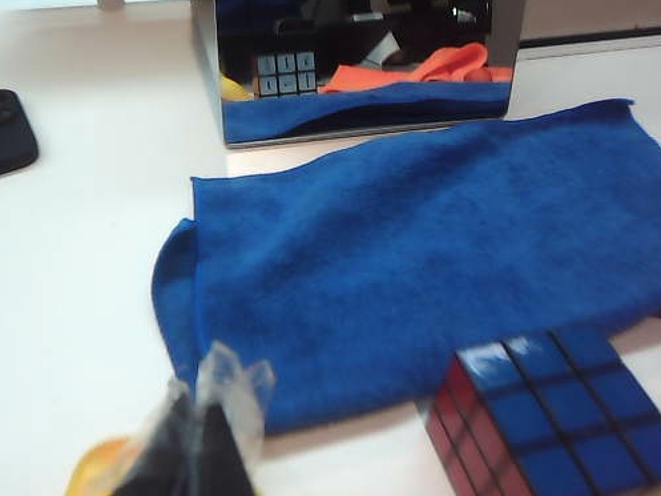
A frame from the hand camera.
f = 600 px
1. Which of the blue rag at <393, 253> and the cube at <540, 415> has the smaller distance to the fingertips?
The cube is the closer one.
